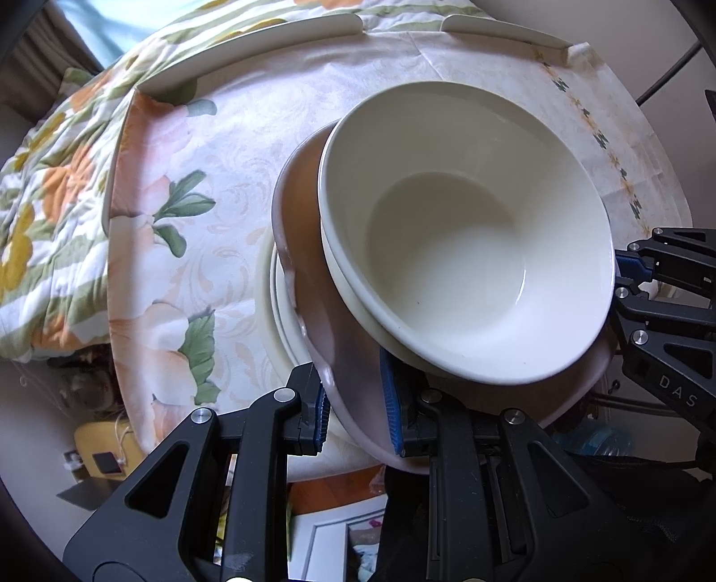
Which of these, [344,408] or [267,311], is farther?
[267,311]

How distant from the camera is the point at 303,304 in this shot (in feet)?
0.283

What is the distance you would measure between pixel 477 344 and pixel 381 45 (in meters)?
0.305

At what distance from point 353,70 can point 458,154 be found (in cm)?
18.1

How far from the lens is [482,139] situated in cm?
10.6

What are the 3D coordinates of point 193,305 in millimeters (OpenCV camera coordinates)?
(-118, 19, 169)

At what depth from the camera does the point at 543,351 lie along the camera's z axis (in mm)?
75

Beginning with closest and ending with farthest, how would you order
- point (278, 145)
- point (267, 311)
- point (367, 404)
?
point (367, 404), point (267, 311), point (278, 145)

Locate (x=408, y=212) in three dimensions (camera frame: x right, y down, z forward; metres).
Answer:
(0.022, -0.029, 0.119)

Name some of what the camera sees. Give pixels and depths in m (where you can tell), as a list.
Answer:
- pink wavy-edged plate (309, 251)
- tablecloth (233, 134): 0.198 m

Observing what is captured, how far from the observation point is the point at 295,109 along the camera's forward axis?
0.664 feet

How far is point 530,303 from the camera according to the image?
102 mm

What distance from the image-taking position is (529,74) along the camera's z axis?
0.230 metres

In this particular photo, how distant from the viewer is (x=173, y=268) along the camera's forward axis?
0.571 feet

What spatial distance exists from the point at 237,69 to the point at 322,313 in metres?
0.285

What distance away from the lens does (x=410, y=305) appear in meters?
0.108

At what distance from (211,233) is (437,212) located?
0.156 meters

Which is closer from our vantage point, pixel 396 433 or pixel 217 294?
pixel 396 433
